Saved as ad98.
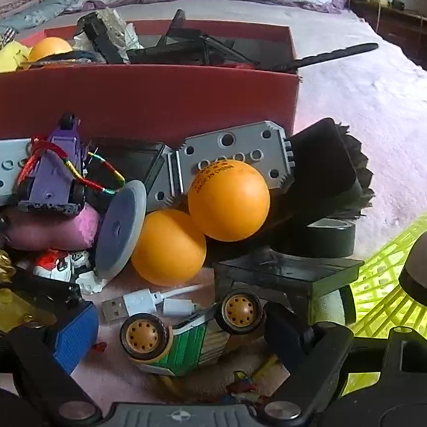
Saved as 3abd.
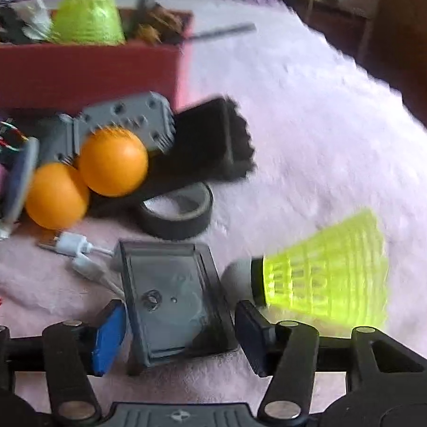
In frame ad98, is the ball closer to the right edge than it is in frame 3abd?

yes

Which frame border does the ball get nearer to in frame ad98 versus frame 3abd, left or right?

right

